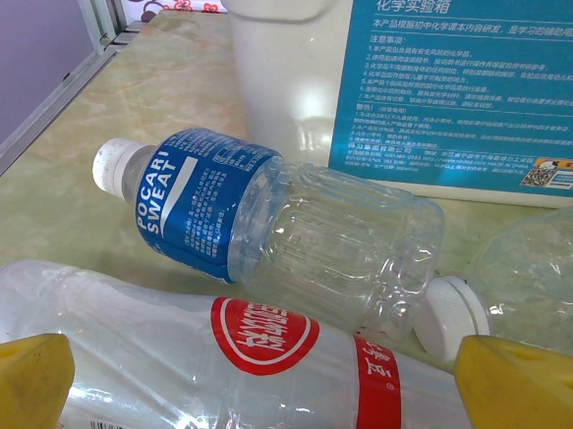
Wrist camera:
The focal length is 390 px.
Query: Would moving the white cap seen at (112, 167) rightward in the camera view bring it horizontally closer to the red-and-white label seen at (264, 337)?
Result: yes
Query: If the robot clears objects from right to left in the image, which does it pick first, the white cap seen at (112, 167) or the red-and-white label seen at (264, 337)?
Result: the red-and-white label
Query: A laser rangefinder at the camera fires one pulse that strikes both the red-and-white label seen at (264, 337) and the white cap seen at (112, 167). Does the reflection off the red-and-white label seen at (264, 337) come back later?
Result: no
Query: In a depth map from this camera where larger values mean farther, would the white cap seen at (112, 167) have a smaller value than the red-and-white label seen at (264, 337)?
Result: no
